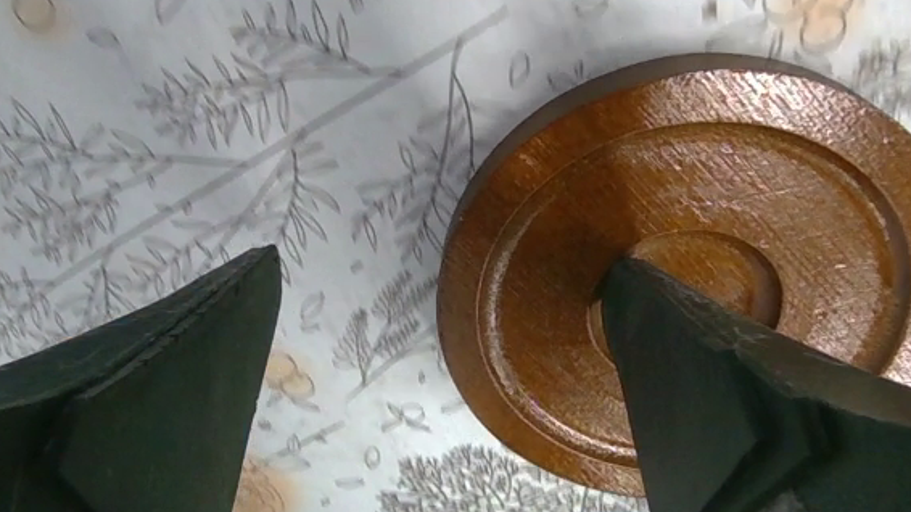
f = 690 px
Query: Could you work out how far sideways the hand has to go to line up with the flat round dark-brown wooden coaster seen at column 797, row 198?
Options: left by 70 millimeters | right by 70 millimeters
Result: right by 70 millimeters
